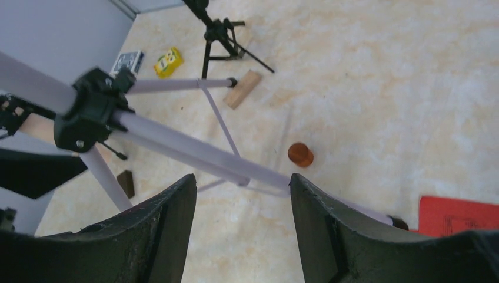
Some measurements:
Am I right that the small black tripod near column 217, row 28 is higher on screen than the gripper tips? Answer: Yes.
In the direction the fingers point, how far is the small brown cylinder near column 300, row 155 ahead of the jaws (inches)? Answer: 5.0 inches from the fingertips.
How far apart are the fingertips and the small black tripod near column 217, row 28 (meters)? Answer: About 0.345 meters straight-line.
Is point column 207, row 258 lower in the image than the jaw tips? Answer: Yes.
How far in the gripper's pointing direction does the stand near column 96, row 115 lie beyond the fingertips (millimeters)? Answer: 45 millimeters or so.
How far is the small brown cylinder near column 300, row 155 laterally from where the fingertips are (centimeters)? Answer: It's 7.2 centimeters right.
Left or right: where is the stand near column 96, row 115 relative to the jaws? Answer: Left, judging by the image.
